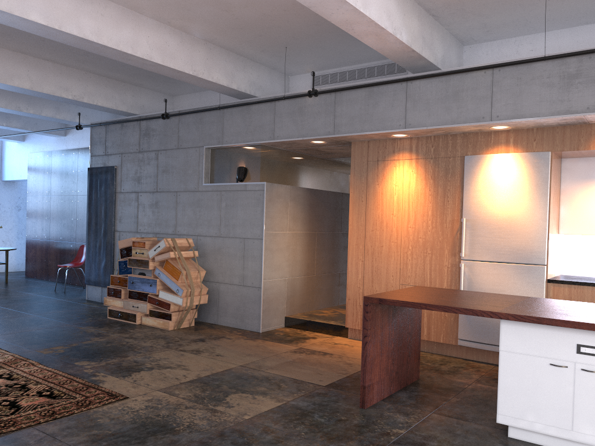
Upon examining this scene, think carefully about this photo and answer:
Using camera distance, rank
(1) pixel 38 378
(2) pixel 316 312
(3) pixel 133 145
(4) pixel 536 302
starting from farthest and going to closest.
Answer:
(3) pixel 133 145
(2) pixel 316 312
(1) pixel 38 378
(4) pixel 536 302

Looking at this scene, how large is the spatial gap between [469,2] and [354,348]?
4227mm

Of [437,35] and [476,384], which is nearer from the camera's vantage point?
[476,384]

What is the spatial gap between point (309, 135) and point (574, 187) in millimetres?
3315

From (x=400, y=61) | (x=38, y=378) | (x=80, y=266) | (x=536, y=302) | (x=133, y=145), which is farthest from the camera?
(x=80, y=266)

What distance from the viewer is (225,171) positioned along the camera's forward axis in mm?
7882

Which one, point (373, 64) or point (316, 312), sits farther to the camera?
point (316, 312)

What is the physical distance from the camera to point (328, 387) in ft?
16.2

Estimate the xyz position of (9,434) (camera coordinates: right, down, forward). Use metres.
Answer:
(-2.20, 1.42, 3.66)

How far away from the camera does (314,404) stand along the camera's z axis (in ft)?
14.6

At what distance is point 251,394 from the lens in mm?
4679

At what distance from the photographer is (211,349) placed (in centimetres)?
625

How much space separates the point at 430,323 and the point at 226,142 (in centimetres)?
397

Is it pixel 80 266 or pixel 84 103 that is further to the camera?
pixel 80 266

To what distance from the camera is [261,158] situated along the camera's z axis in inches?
295

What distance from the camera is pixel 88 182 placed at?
9.73 metres

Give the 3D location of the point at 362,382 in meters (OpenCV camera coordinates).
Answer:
(0.37, 1.27, 4.40)

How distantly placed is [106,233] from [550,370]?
799cm

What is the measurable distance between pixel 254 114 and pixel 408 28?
2806 millimetres

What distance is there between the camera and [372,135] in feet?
21.4

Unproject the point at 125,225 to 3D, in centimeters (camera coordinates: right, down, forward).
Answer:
(-345, -16, 913)

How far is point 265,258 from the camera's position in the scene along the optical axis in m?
7.37

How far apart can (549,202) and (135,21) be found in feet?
16.9
